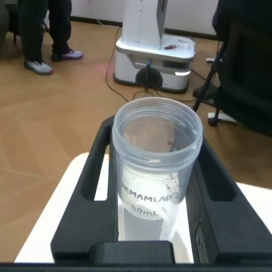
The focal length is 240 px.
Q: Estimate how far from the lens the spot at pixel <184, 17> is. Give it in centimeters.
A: 280.3 centimeters
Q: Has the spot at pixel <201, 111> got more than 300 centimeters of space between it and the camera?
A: No
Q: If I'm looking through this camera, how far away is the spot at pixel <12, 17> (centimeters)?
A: 192.9 centimeters
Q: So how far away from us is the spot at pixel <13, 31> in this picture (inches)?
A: 81.5 inches
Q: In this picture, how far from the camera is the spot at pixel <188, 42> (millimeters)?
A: 1894 millimeters
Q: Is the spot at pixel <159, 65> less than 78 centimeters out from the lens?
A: No
